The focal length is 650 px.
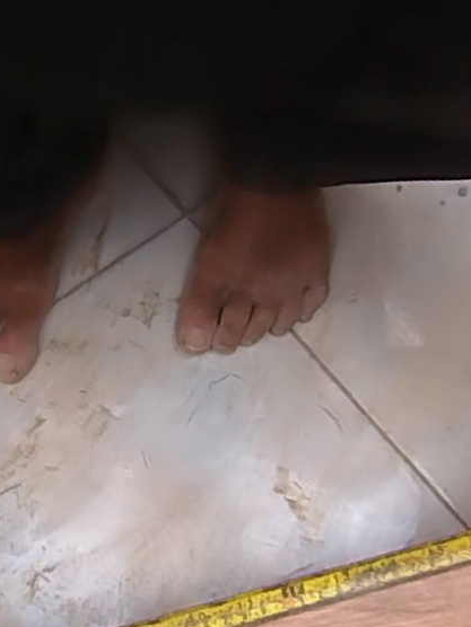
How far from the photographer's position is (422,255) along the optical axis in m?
0.539

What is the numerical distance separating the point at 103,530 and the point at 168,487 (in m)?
0.055

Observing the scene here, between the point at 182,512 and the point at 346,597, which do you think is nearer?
the point at 346,597

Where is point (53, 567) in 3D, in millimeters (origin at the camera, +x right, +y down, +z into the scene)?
(-124, 173, 413)

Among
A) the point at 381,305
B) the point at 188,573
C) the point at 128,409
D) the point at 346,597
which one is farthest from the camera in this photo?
the point at 381,305

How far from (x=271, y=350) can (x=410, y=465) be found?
0.428 feet

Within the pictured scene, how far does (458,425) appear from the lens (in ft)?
1.572

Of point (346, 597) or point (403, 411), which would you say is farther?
point (403, 411)

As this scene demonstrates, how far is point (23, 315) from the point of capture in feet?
1.535

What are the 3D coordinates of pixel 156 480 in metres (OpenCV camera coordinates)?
(-0.056, 0.119, 0.445)

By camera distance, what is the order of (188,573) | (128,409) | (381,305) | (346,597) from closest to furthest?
(346,597) < (188,573) < (128,409) < (381,305)

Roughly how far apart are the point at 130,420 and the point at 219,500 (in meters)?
0.087

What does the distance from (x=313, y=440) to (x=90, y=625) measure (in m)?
0.203

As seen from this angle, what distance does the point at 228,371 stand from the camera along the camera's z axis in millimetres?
484

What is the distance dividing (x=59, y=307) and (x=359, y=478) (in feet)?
0.845

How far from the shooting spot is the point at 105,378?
18.67 inches

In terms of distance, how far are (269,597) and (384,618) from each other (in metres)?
0.059

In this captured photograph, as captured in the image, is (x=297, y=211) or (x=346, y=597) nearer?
(x=346, y=597)

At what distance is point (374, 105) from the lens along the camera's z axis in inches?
15.31

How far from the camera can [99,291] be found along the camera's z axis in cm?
50.8

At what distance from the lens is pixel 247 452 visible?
459 mm

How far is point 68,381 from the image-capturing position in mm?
472

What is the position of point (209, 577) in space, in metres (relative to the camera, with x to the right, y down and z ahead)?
(-0.017, 0.180, 0.418)
